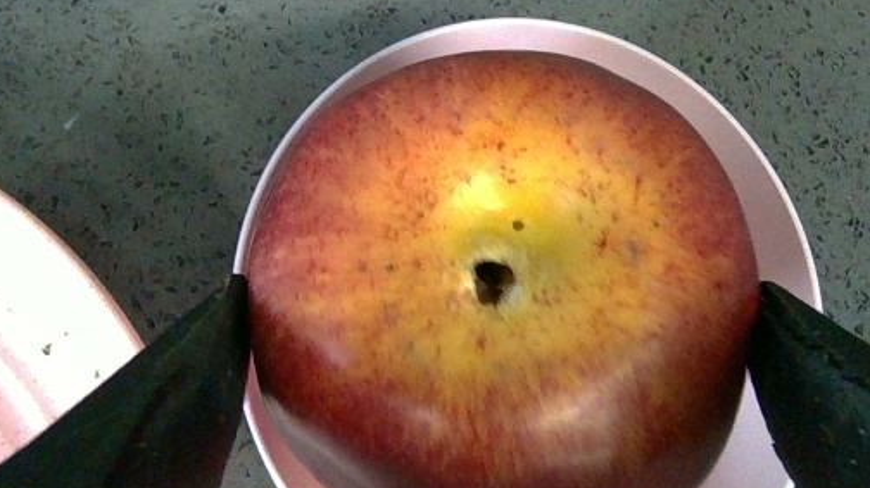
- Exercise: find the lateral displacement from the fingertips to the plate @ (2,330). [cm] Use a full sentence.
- The sideways correction needed to align the end effector with the plate @ (2,330) is 10.4 cm left.
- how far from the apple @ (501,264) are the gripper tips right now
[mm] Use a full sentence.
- The gap between the jaw tips and the apple @ (501,264) is about 19 mm.
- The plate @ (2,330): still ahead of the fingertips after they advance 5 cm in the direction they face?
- no
